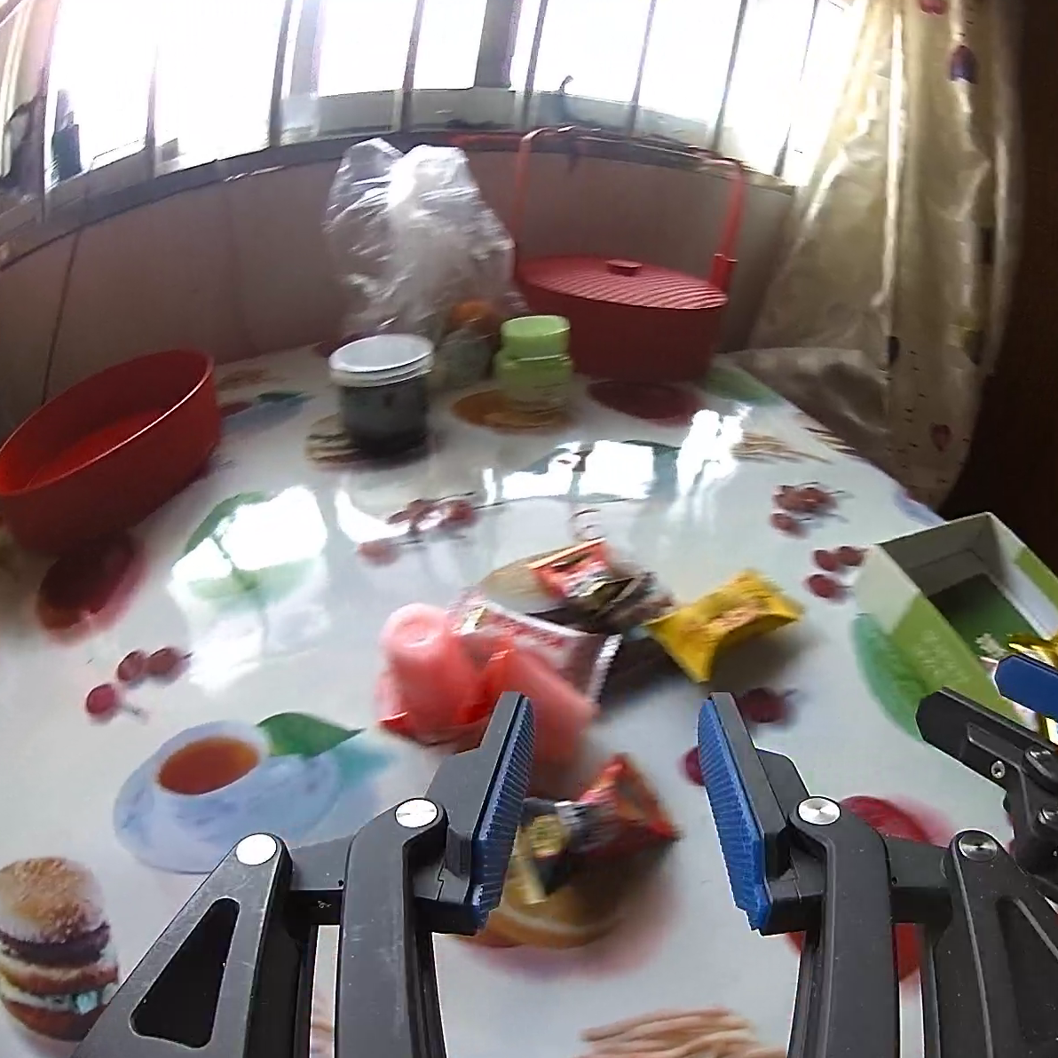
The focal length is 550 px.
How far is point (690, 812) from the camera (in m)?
0.193
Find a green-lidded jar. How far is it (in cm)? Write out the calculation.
Location: (533, 360)
Opposite edges: (494, 364), (572, 364)
Apparent span = 572 - 494 = 78 px
Actual span ≈ 5.8 cm
Distance = focal length * actual span / apparent span = 550 * 5.8 / 78 = 40.9 cm
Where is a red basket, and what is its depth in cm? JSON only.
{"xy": [642, 320], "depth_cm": 43.1}
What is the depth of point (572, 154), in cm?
49.5
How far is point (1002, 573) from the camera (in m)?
0.322
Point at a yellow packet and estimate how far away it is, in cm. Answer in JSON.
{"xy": [746, 609], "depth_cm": 24.8}
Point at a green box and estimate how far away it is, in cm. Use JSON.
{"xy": [952, 585], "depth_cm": 31.2}
